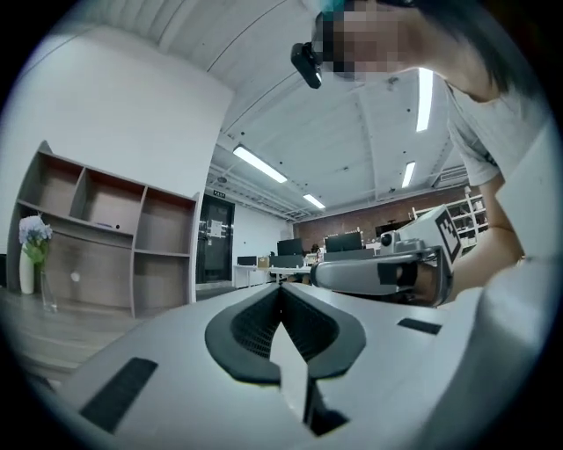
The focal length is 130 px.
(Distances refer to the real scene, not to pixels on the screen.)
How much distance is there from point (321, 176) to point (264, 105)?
1.989 meters

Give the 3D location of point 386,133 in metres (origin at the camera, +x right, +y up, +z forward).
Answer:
(1.776, 1.552, 1.601)

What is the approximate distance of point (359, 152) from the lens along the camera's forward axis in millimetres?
2143

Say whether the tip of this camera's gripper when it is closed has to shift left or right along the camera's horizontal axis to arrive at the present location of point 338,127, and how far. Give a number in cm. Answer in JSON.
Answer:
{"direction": "right", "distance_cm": 87.1}

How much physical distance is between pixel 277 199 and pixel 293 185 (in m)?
0.734

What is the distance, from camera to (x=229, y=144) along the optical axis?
5.943ft

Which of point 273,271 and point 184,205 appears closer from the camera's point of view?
point 184,205

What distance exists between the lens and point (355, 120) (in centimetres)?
151.5

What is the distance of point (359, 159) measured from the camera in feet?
7.627

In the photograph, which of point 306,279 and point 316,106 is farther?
point 306,279

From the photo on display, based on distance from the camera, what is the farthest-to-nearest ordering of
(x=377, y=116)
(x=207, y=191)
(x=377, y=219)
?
(x=377, y=219) > (x=207, y=191) > (x=377, y=116)

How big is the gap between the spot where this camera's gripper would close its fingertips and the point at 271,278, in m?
4.064

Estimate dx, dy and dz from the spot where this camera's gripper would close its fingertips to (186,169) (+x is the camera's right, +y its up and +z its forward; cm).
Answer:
(-59.2, 40.2, 57.3)

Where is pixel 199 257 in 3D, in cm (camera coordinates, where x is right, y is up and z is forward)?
(-180.7, -72.6, 263.5)

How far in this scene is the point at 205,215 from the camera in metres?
2.910

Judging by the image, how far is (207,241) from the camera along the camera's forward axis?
9.337 feet

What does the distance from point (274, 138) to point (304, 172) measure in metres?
1.116

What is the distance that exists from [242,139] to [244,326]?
2.370 meters

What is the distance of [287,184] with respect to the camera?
3.010m

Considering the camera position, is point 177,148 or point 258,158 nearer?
point 177,148

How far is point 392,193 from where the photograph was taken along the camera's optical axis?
3.379 metres

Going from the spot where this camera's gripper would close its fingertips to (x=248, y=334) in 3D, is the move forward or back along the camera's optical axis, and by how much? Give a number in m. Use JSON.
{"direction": "back", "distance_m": 0.043}

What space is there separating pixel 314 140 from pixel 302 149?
11.31 inches

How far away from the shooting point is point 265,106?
137.1 cm

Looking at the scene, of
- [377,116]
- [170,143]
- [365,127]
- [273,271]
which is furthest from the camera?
[273,271]

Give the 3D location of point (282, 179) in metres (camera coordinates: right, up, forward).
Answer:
(0.039, 0.851, 2.388)

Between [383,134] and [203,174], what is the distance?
2.670 meters
